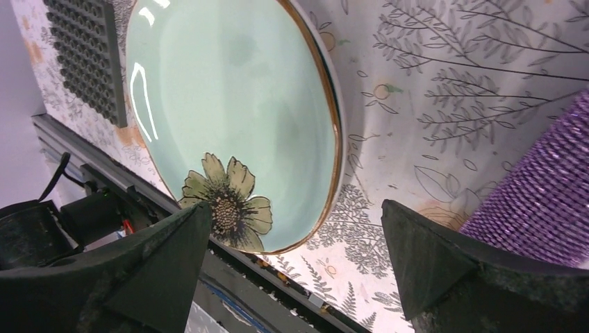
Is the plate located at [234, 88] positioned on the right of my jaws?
no
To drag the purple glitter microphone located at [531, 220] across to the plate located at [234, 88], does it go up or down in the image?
up
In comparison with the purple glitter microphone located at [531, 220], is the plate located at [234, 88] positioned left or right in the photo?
left
